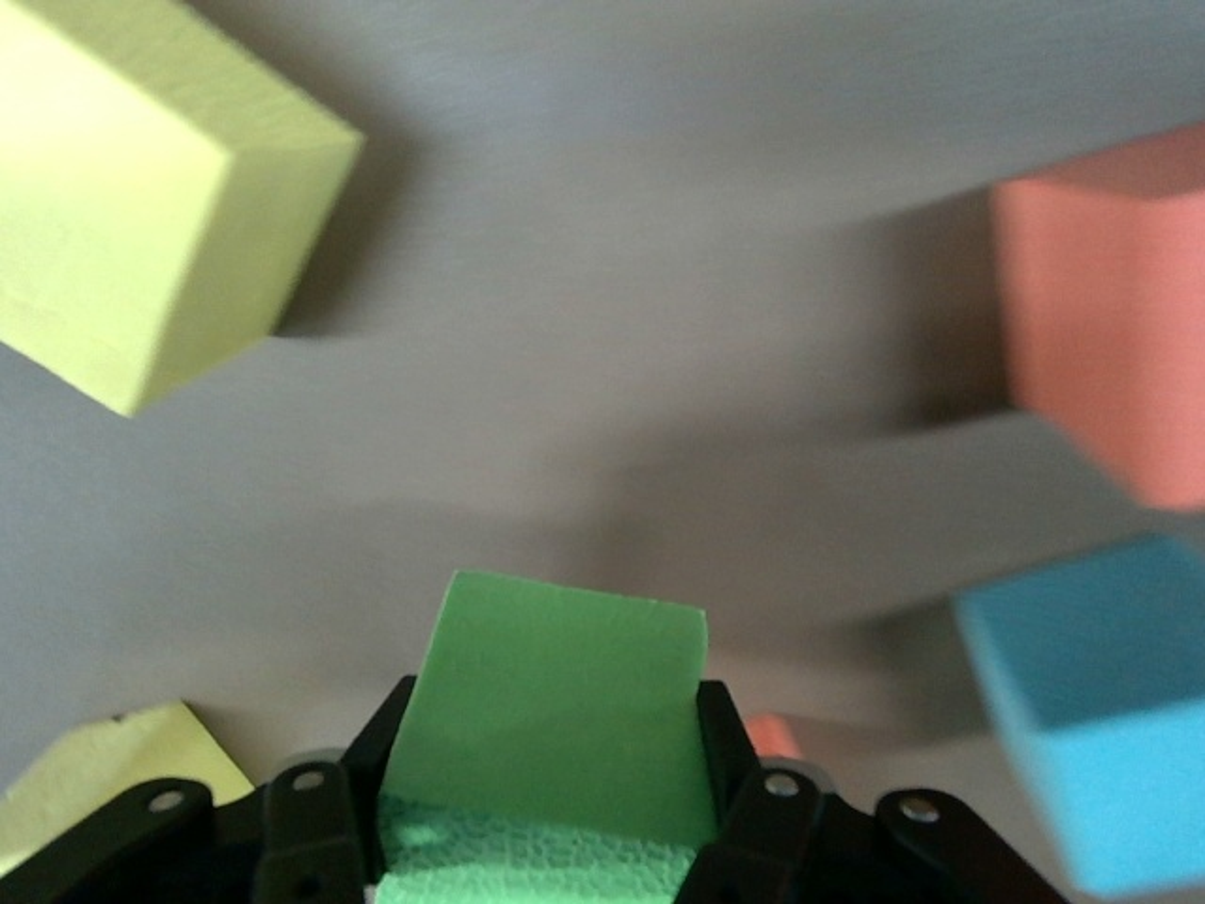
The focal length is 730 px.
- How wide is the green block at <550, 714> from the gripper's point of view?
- About 5.2 centimetres across.
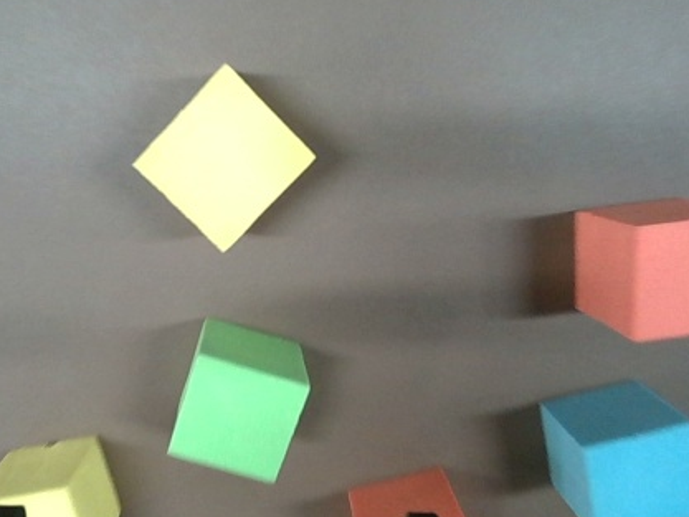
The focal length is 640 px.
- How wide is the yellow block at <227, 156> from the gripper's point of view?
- About 6.2 centimetres across.
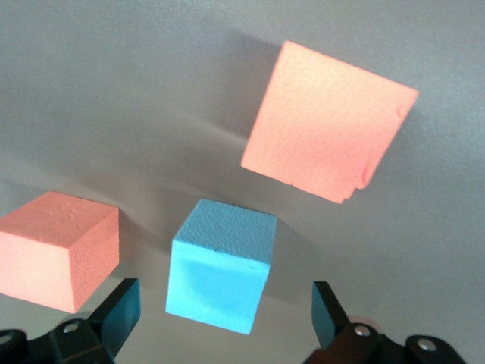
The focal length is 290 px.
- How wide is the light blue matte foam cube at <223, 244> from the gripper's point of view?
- About 5.9 centimetres across.
